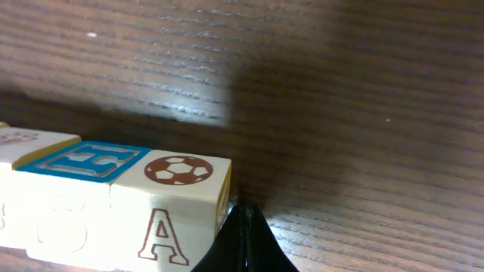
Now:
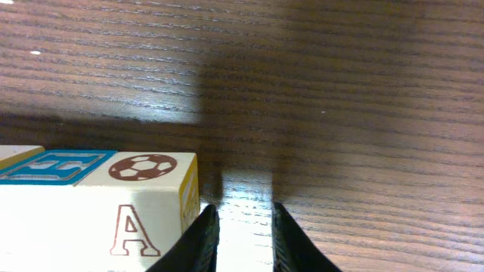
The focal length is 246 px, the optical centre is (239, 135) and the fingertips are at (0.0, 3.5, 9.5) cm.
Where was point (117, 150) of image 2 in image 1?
[152, 148]
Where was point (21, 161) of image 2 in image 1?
[60, 150]
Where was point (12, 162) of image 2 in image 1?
[51, 150]
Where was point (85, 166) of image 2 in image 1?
[121, 163]
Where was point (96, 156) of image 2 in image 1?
[131, 153]
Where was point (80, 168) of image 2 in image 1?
[116, 164]
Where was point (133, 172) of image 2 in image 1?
[169, 175]
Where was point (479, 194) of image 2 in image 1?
out of view
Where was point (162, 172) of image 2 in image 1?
[199, 178]
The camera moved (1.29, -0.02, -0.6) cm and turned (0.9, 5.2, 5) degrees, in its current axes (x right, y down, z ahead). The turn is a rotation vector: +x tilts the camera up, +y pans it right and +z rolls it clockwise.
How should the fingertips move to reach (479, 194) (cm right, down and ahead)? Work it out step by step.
Same point in image 1: out of view, so can't triangulate
Estimated depth: about 10.1 cm
Right of the camera = (x - centre x) * depth / focal length = (479 - 239) * 10.1 / 246 = 9.9 cm
Down from the camera = (y - centre y) * depth / focal length = (194 - 135) * 10.1 / 246 = 2.4 cm
Offset = (right, down, depth) - fingertips = (9.9, 2.4, 10.1) - (0.0, 3.5, 9.5) = (9.9, -1.1, 0.6) cm
Between the fingers? no
